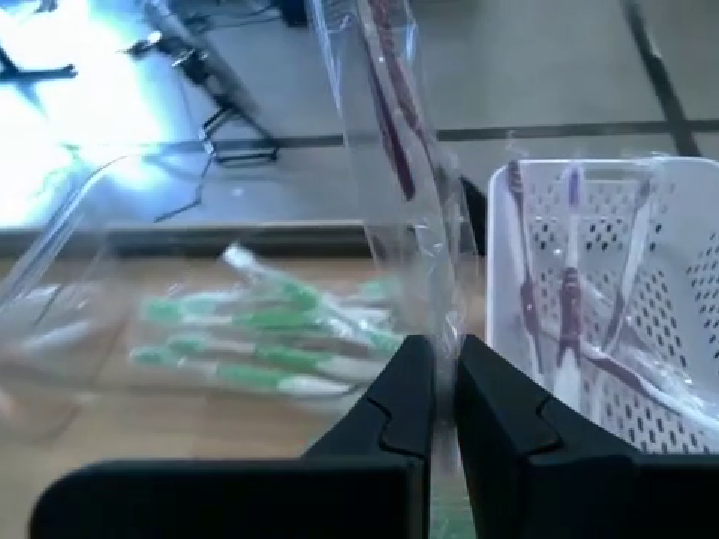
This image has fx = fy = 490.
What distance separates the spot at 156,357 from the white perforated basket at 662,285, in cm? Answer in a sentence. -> The distance separating the spot at 156,357 and the white perforated basket at 662,285 is roughly 36.4 centimeters.
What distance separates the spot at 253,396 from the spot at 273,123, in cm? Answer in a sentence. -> The distance separating the spot at 253,396 and the spot at 273,123 is roughly 190.9 centimeters.
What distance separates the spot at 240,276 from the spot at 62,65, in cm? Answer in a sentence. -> The distance separating the spot at 240,276 and the spot at 62,65 is roughly 307.6 centimeters.
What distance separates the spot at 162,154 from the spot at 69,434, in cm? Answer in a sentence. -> The distance separating the spot at 162,154 and the spot at 69,434 is roughly 195.3 centimeters.
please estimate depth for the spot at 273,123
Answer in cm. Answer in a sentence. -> The spot at 273,123 is at a depth of 207.9 centimeters.
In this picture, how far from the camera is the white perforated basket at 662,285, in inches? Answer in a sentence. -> From the lens, the white perforated basket at 662,285 is about 12.8 inches away.
